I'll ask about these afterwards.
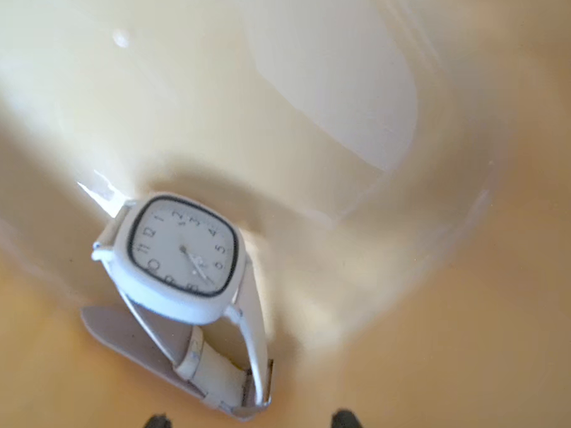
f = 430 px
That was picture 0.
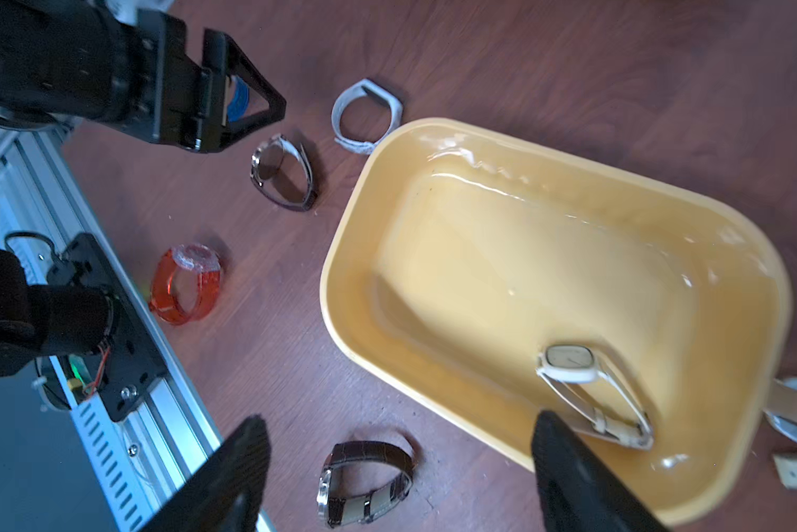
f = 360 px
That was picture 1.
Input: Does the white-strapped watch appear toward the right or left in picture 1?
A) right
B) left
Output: A
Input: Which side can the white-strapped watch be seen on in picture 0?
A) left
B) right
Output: A
